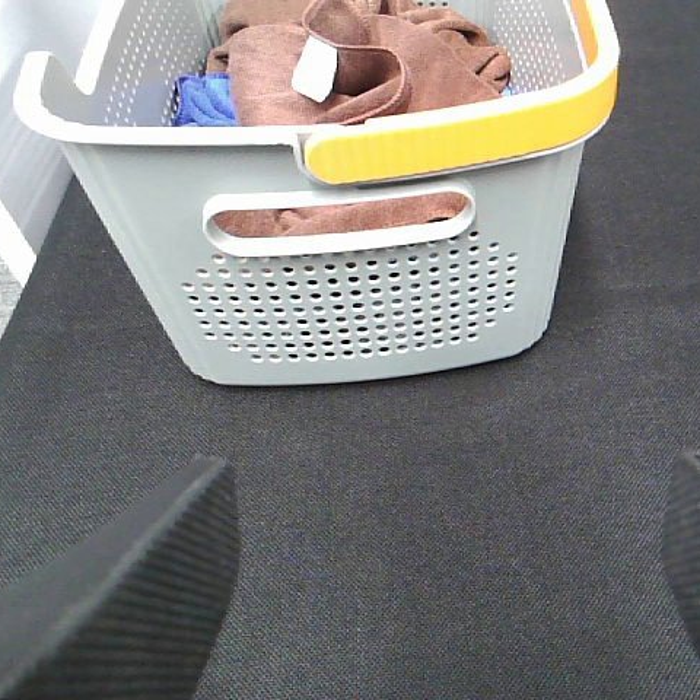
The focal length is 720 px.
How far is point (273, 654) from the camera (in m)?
0.332
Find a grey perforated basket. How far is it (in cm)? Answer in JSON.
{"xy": [365, 292], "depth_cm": 36.3}
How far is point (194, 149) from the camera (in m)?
0.290
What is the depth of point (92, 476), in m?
0.393
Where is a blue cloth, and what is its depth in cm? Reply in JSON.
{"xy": [209, 101], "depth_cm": 49.2}
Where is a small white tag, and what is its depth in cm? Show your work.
Pixel: (314, 67)
Endpoints: (305, 96), (329, 43)
Apparent span = √((329 - 305)² + (96 - 43)²) = 58 px
True span ≈ 3.5 cm
Depth = focal length · true span / apparent span = 720 · 3.5 / 58 = 43.4 cm
